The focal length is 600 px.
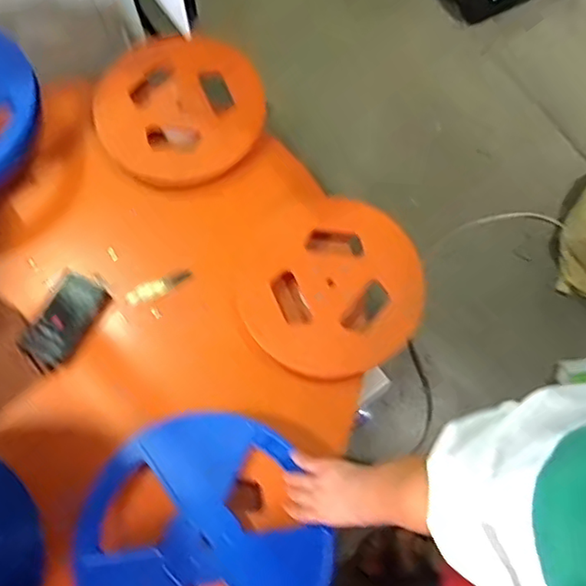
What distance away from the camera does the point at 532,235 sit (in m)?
1.482

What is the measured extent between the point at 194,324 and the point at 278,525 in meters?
0.306

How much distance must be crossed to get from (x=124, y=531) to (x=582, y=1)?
179.1 cm

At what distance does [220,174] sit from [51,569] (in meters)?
0.601

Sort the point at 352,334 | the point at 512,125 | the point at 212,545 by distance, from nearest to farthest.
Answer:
the point at 212,545 → the point at 352,334 → the point at 512,125

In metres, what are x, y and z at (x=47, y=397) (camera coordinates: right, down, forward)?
(-0.350, 0.149, 0.860)

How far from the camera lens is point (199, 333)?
35.12 inches

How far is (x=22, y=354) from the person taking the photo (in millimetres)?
866

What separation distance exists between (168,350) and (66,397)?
15.9 centimetres

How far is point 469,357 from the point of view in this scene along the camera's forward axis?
4.605 feet

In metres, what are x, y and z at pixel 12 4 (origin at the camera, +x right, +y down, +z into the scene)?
(-0.501, -0.515, 1.079)

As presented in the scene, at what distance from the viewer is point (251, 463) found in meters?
0.815

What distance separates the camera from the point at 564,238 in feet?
4.764

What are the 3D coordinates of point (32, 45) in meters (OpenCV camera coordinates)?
(-0.499, -0.474, 1.155)

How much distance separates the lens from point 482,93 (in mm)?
1569

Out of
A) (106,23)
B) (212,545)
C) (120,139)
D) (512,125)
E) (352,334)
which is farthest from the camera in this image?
(512,125)

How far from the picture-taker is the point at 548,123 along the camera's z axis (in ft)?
5.016

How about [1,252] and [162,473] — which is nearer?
[162,473]

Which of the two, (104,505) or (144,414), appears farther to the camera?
(144,414)

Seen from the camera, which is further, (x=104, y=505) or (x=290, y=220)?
(x=290, y=220)

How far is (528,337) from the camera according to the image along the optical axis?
141.4 centimetres

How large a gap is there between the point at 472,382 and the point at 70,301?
0.904 m

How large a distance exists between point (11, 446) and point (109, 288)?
257 millimetres
